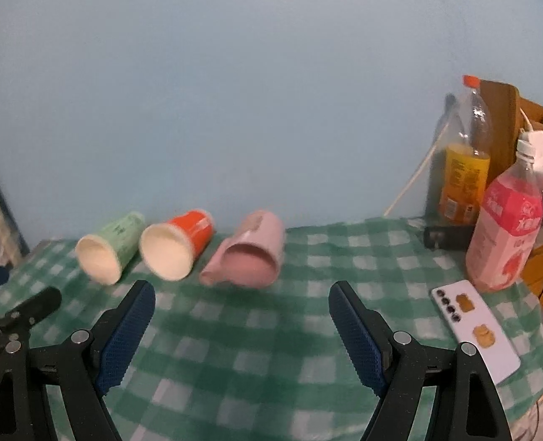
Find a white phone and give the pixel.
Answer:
(475, 330)

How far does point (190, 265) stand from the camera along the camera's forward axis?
34.7 centimetres

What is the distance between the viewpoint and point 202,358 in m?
0.235

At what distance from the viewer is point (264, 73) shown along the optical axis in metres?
0.332

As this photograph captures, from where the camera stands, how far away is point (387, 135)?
374 millimetres

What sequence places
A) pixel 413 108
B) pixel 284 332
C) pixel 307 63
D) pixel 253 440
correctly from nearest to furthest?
pixel 253 440, pixel 284 332, pixel 307 63, pixel 413 108

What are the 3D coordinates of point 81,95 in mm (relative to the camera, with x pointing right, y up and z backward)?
(-332, 226, -328)

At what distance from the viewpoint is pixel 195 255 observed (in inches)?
13.70

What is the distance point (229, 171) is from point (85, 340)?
0.369 m

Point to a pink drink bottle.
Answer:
(505, 230)

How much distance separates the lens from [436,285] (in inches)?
11.29

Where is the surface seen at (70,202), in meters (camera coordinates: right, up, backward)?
(-0.432, 0.038, -0.434)

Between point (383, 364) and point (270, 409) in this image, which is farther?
point (270, 409)

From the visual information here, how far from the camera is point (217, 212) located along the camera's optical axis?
445mm

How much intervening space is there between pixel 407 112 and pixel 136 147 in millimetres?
456

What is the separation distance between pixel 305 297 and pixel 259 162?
0.217m

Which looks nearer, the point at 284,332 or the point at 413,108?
the point at 284,332

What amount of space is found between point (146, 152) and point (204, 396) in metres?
0.373

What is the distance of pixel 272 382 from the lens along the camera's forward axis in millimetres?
208

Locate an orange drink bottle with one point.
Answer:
(463, 163)
